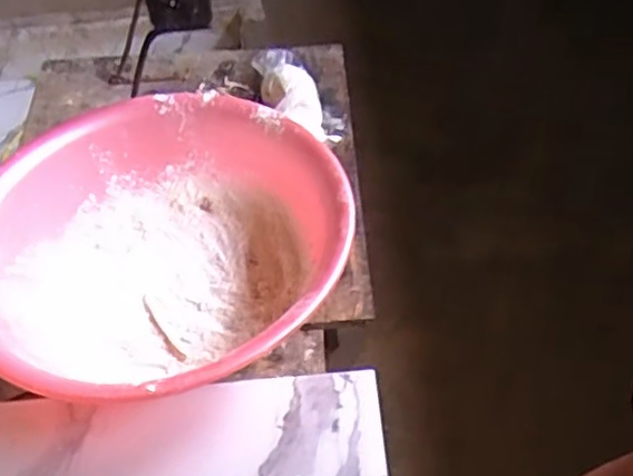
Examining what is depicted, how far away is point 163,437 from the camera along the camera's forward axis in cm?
69.6

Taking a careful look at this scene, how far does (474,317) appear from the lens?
6.557 ft

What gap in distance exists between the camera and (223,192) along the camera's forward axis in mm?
912

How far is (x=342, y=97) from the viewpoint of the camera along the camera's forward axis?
105.5cm

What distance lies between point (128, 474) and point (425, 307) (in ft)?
4.591

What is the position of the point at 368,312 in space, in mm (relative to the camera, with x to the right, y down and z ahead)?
(61, 87, 805)

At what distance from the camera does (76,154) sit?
0.867 metres

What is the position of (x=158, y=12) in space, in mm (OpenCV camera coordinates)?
(-174, -249, 799)

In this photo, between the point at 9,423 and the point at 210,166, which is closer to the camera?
the point at 9,423

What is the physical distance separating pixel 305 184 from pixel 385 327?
0.989m

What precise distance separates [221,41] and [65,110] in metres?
1.203

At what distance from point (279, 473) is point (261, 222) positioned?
1.077 feet

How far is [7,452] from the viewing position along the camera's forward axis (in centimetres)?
69.3

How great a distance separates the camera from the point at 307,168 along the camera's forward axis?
83.6 cm

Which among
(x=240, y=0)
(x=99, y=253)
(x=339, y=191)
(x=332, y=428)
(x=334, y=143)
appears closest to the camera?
(x=332, y=428)

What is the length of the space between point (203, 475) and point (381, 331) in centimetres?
111.7

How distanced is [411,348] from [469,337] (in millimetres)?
337

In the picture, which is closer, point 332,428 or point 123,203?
point 332,428

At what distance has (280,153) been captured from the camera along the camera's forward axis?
86.1 centimetres

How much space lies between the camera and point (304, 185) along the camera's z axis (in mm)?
839

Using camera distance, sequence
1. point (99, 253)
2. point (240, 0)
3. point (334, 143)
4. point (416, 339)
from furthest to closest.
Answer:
point (240, 0) → point (416, 339) → point (334, 143) → point (99, 253)

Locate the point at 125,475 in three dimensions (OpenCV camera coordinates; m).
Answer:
(-0.188, 0.233, 0.676)
